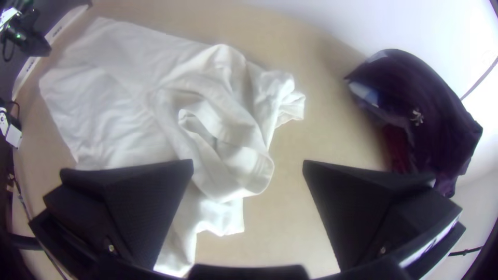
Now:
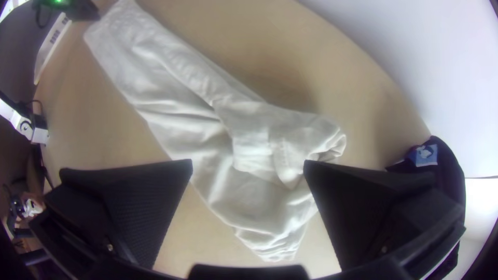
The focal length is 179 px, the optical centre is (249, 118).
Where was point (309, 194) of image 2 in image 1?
[272, 83]
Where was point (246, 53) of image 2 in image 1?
[201, 29]
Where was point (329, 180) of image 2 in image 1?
on the gripper
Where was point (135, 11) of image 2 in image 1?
[112, 22]
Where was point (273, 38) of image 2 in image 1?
[220, 19]
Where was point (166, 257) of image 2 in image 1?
hidden
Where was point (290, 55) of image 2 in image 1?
[235, 25]
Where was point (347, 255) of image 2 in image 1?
on the gripper
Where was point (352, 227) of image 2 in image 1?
on the gripper
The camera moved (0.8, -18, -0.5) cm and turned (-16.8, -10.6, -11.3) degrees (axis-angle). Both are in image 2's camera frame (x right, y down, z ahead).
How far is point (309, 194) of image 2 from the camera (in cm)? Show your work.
In image 1: (272, 83)
Lens distortion: too large to triangulate
Estimated depth ≈ 18.7 cm
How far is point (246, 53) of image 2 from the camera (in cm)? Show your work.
In image 1: (201, 29)
Lens distortion: too large to triangulate
Estimated depth ≈ 27.1 cm
